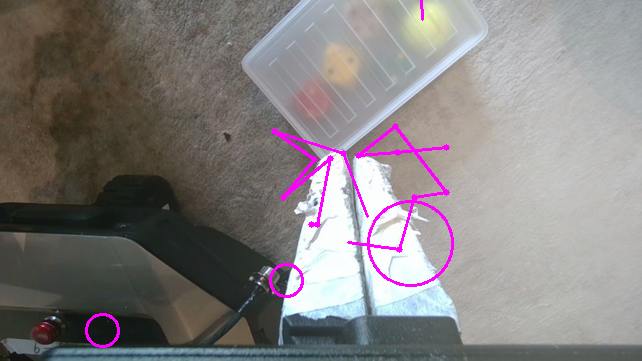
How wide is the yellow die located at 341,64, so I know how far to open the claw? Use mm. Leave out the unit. 50
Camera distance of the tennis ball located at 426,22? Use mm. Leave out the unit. 421
